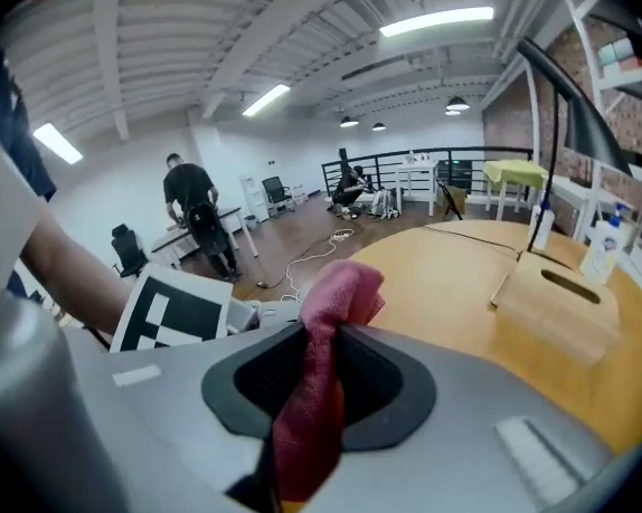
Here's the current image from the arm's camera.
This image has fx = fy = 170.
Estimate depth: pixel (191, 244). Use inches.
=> Roughly 122.3 inches.
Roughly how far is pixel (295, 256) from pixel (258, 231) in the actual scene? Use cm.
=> roughly 159.6 centimetres
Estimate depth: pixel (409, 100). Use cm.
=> Roughly 310.9 centimetres.
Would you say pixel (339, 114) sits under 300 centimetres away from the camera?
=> no
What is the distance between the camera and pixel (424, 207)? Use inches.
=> Around 96.0 inches.
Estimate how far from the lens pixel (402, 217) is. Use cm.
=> The depth is 234.2 centimetres.
